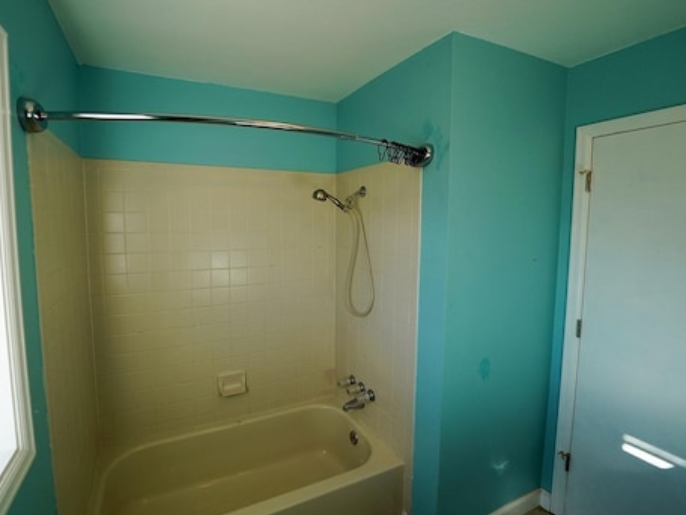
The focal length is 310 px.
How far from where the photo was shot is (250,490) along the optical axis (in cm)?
187

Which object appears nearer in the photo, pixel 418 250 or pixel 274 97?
pixel 418 250

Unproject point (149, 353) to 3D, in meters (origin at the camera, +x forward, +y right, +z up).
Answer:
(1.70, -1.15, -0.56)

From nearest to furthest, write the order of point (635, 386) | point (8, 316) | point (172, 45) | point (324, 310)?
point (8, 316), point (172, 45), point (635, 386), point (324, 310)

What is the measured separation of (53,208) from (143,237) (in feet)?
1.99

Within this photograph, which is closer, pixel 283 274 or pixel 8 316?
pixel 8 316

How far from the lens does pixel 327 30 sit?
134 cm

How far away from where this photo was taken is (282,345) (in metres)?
2.11

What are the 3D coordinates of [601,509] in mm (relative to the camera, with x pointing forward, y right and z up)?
(1797, 1239, -1245)

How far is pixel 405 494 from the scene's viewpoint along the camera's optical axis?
1754mm

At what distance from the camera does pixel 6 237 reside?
68cm

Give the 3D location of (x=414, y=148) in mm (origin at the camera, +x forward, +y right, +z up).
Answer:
(1501, 303, 504)

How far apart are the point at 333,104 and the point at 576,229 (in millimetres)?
1596

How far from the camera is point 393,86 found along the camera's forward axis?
5.61 ft

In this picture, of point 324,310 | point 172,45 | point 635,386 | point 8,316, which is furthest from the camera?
point 324,310

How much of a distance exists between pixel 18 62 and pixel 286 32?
969mm

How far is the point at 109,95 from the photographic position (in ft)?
4.87

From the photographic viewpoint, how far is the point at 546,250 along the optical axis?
184 cm

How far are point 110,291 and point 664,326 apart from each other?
2.66 metres

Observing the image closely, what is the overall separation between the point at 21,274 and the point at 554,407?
2492mm

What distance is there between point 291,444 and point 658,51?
9.19 feet

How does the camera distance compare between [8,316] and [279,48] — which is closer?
[8,316]

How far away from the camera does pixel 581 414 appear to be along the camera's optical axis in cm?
186
